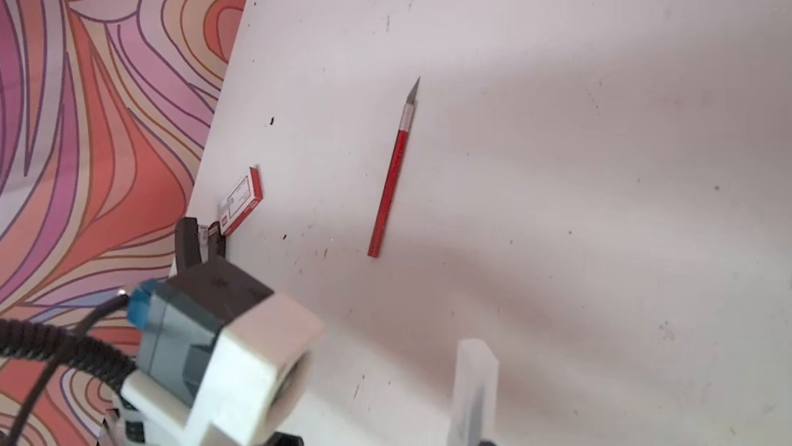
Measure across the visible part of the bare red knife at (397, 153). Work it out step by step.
Physical size ≈ 13.6 cm
Edge pixels: (372, 257), (416, 81)
Apparent size = √((416 - 372)² + (257 - 81)²) = 181 px
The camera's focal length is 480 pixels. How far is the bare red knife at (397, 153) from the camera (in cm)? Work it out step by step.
Depth = focal length × physical size / apparent size = 480 × 13.6 / 181 = 36.1 cm
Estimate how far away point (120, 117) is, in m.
0.624
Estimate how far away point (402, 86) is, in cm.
40.0
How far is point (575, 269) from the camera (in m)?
0.268
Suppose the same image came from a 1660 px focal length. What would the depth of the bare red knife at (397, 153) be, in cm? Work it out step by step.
Depth = focal length × physical size / apparent size = 1660 × 13.6 / 181 = 124.7 cm
